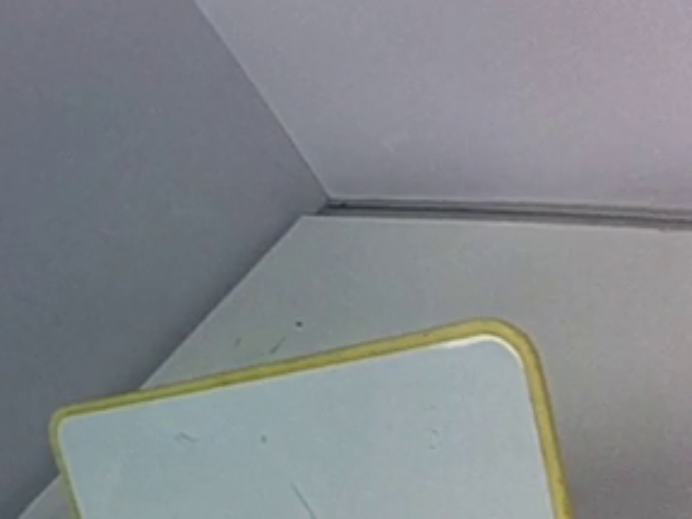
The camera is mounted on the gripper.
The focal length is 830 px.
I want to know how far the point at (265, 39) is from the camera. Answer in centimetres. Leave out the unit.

86.1

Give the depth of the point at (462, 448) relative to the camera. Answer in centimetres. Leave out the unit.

31.5

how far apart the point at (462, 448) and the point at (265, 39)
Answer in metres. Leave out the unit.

0.638

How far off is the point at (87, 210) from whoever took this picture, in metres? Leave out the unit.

0.828

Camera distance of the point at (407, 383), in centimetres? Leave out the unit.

32.6

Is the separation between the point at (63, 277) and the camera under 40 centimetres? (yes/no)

no

